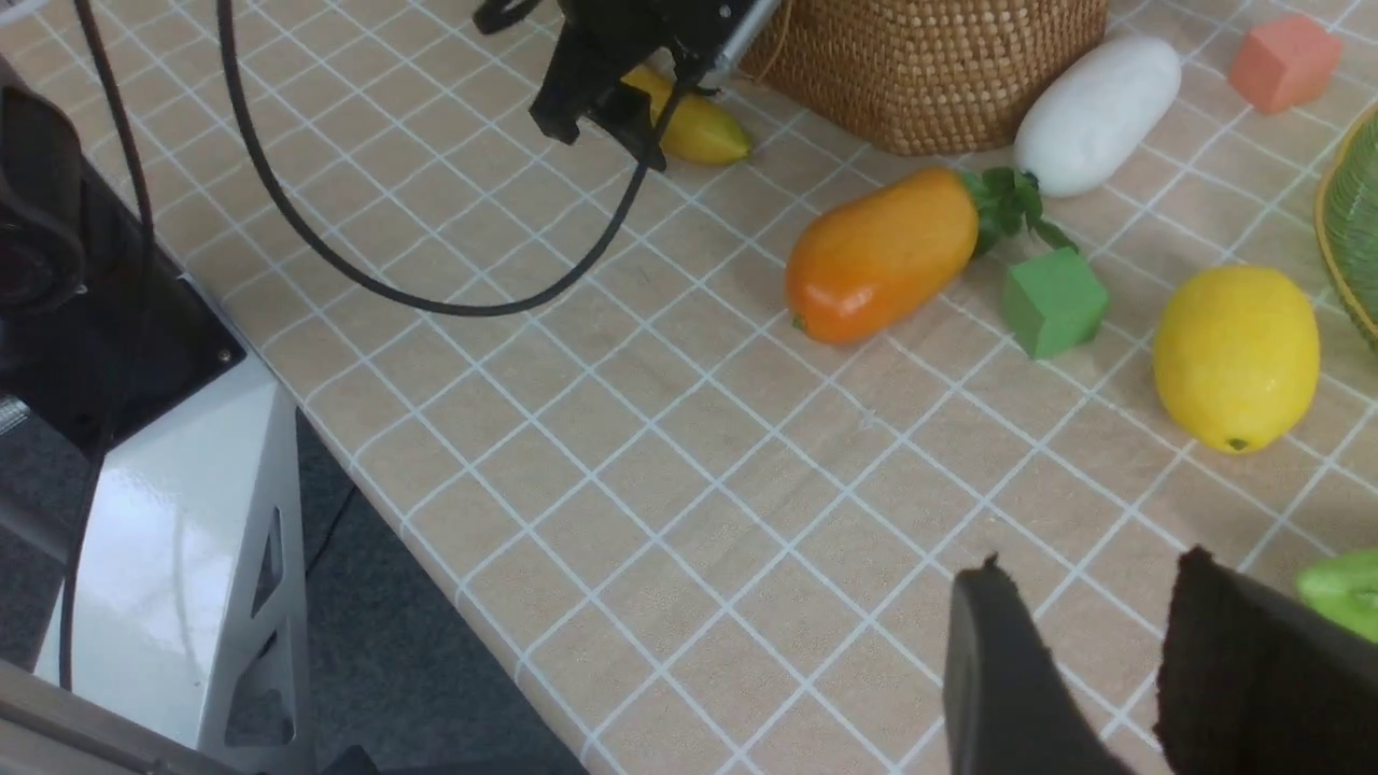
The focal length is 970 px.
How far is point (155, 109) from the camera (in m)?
0.672
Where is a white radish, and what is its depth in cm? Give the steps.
Position in the image: (1102, 106)
Edges: (1063, 75), (1136, 148)
Span in pixels = √((1136 - 1063)² + (148 - 75)²) = 103 px
Actual span ≈ 5.5 cm
Depth = focal length · actual span / span in pixels = 970 · 5.5 / 103 = 51.8 cm
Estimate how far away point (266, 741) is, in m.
0.547
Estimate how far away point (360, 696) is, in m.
1.266
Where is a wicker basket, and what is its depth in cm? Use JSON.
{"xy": [926, 73], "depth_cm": 51.5}
